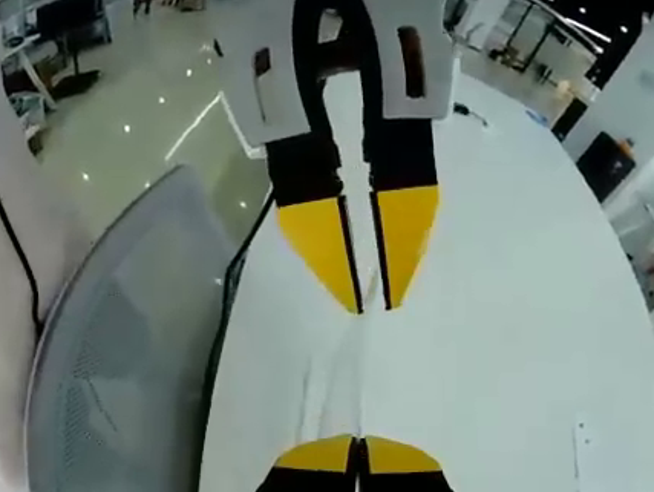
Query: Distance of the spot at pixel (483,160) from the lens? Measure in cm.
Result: 80.3 centimeters
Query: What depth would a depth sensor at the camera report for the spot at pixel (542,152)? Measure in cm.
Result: 104.3 centimeters
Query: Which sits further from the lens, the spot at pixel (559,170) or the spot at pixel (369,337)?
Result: The spot at pixel (559,170)
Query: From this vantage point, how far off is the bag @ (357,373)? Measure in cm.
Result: 37.0 centimeters
